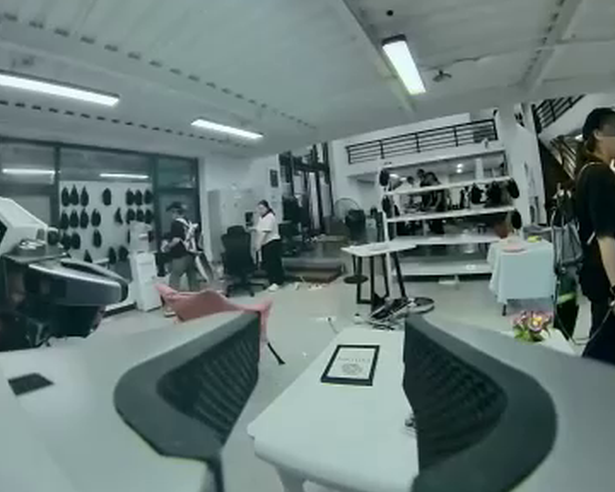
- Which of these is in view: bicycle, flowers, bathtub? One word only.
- Flowers
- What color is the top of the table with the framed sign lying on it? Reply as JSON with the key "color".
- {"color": "white"}
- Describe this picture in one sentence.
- A wide-angle view of a bright indoor workspace with white tables, chairs, open shelving and several people standing around.
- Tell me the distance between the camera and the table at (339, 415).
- Approx. 0.61 m
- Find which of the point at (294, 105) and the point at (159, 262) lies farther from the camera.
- The point at (159, 262)
